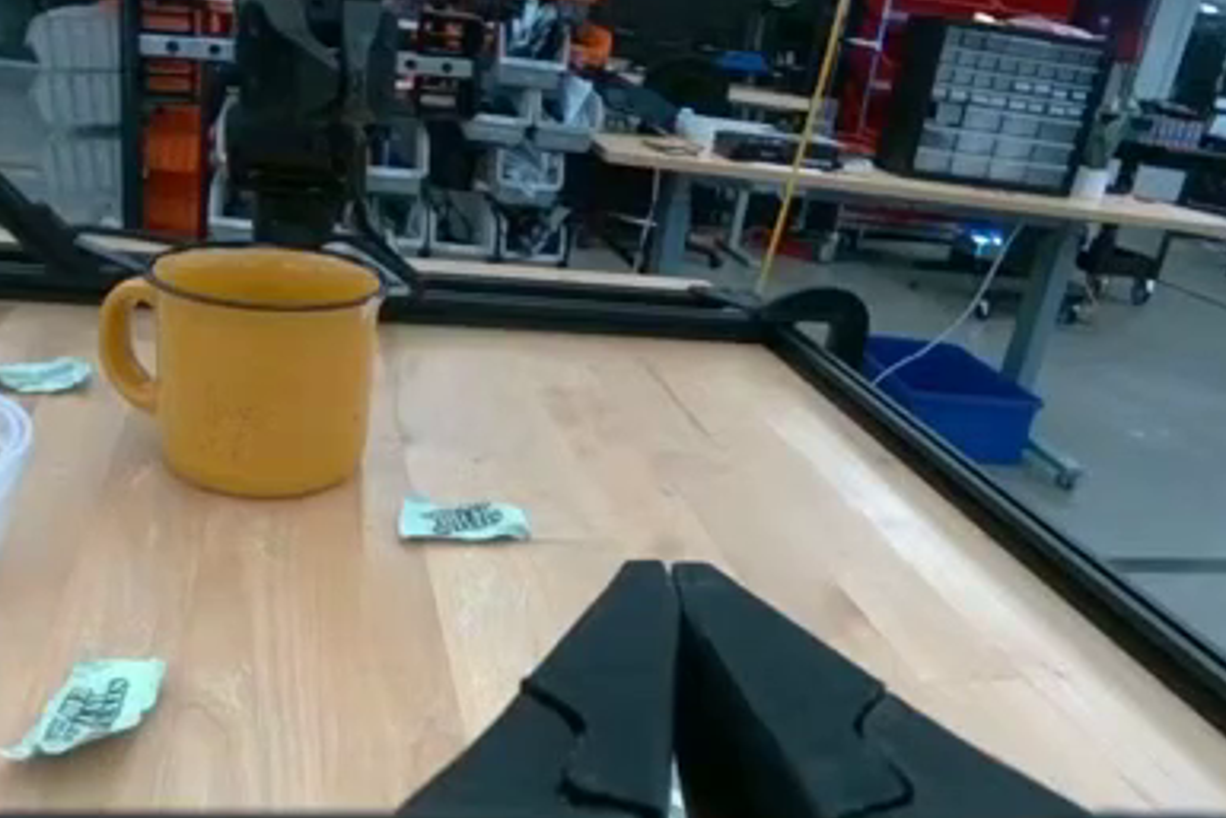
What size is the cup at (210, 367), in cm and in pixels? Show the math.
True span ≈ 13.0 cm
Edge pixels: (101, 356), (370, 383)
Span in the image = √((370 − 101)² + (383 − 356)²) = 270 px
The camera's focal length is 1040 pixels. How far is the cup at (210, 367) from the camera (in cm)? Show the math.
Depth = focal length × true span ÷ span in the image = 1040 × 13.0 ÷ 270 = 50.1 cm
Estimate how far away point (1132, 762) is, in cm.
38.0
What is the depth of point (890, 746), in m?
0.067
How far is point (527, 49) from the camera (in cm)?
218.9
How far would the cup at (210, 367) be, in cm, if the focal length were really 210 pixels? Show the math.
Depth = focal length × true span ÷ span in the image = 210 × 13.0 ÷ 270 = 10.1 cm
